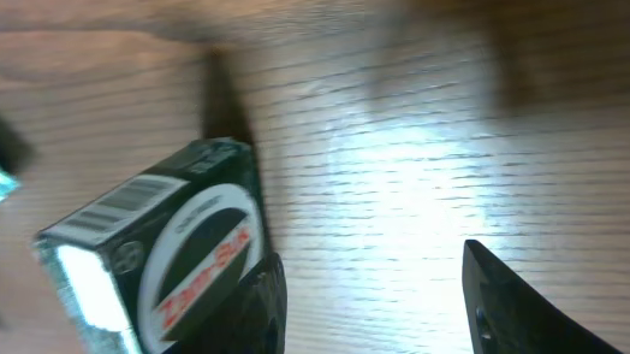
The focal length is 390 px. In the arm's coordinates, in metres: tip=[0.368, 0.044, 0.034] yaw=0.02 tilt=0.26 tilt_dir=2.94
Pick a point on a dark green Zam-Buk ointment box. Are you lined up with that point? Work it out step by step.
Dark green Zam-Buk ointment box: at (149, 255)
Where the gripper would land: (394, 189)
Error right in the image ≈ -0.055 m
Error up in the image ≈ 0.001 m
Image right, in the arm's axes = (cos(yaw), sin(yaw)) = (cos(0.02), sin(0.02)) = (1.000, 0.020)
Image up, in the arm's axes = (-sin(yaw), cos(yaw)) = (-0.020, 1.000)
Move = error right * image right + error up * image up = -0.055 * (1.000, 0.020) + 0.001 * (-0.020, 1.000) = (-0.055, 0.000) m
Target = tip + move = (0.368, 0.044) + (-0.055, 0.000) = (0.313, 0.044) m
Length of the move = sqrt((-0.055)^2 + 0.000^2) = 0.055 m
Lined up (within 0.02 m)? 0.055 >= 0.02, so no
